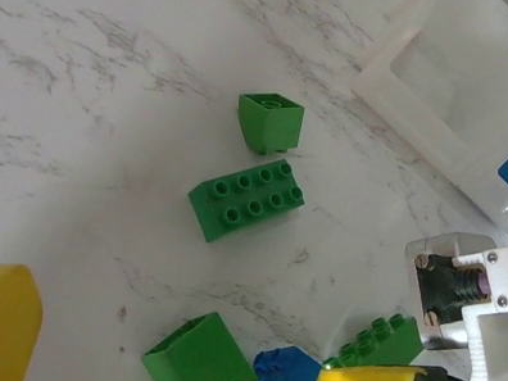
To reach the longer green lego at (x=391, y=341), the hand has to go right.
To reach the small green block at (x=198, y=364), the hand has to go left.
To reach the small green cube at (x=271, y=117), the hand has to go left.
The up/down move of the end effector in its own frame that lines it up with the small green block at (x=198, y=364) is 12.6 centimetres down.
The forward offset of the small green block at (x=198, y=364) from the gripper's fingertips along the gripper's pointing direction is 7.6 centimetres.
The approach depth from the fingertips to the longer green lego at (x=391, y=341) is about 12.9 centimetres.
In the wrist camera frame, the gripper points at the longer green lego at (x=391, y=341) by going down.
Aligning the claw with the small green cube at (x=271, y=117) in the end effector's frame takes 1.4 centimetres left and 7.1 centimetres down.
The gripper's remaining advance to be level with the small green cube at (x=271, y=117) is 21.1 centimetres.
